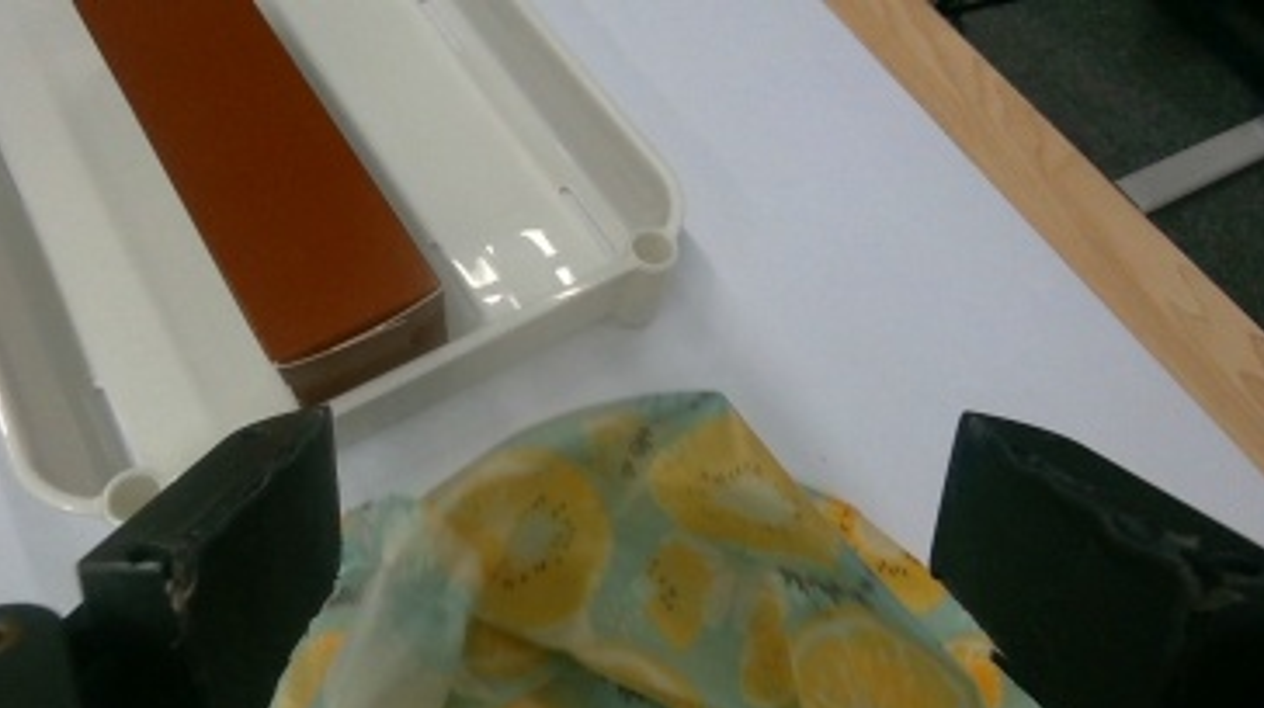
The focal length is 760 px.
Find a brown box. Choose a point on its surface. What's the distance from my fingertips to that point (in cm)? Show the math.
Where the fingertips would meet: at (621, 460), depth ≈ 11.2 cm
Brown box: at (321, 258), depth ≈ 19.9 cm
Forward = object depth - fingertip depth = 19.9 - 11.2 = 8.7 cm
Right of the fingertips ≈ -7.2 cm
Down from the fingertips ≈ -4.8 cm
Straight-line distance = sqrt(forward^2 + right^2 + down^2) = sqrt(8.7^2 + (-7.2)^2 + (-4.8)^2) = 12.3 cm
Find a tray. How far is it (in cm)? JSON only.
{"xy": [126, 373], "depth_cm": 24.1}
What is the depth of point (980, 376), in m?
0.28
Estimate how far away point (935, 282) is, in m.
0.29
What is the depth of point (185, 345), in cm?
24.6
